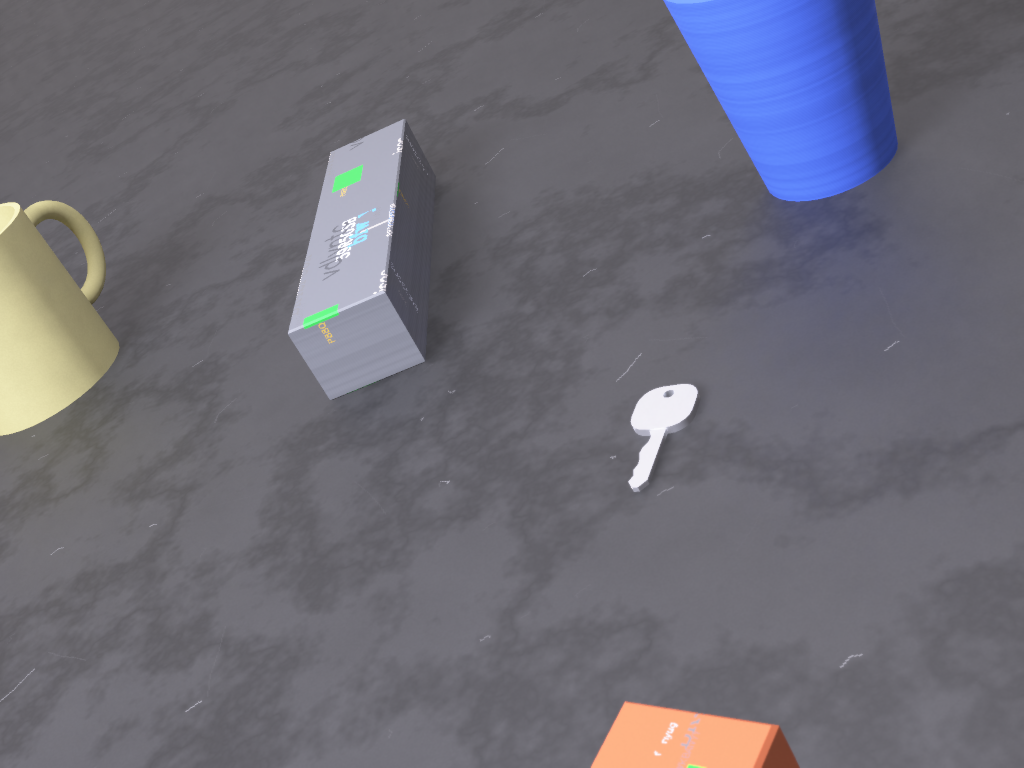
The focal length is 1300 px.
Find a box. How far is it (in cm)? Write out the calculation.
Position in the image: (368, 264)
Endpoints: (306, 255), (430, 263)
Apparent size = sqrt((430 - 306)^2 + (263 - 255)^2) = 124 px
True size ≈ 5.6 cm
Depth = focal length * true size / apparent size = 1300 * 5.6 / 124 = 58.7 cm
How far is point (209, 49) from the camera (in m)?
1.185
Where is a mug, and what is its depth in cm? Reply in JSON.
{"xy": [47, 318], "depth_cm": 64.6}
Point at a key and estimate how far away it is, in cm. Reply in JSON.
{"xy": [660, 422], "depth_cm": 42.3}
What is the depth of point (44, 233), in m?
0.934
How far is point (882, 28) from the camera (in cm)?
59.6
